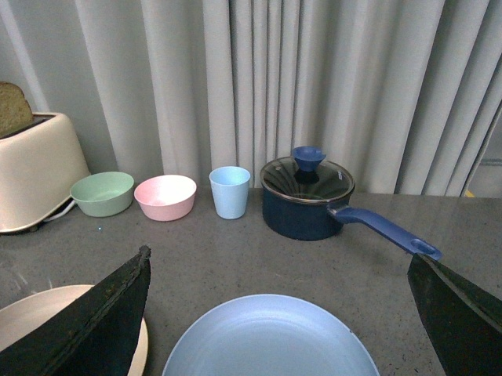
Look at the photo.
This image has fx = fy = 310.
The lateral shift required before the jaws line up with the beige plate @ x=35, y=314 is 27 centimeters left.
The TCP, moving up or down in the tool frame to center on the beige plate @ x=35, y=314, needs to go 25 centimeters down.
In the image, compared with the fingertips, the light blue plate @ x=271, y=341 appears lower.
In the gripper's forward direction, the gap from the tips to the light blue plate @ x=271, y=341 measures 15 centimeters.
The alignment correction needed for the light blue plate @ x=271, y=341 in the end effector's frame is 1 centimeter right and 27 centimeters down.
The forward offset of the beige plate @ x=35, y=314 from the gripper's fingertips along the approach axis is 18 centimeters.
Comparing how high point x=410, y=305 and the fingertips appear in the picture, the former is lower.
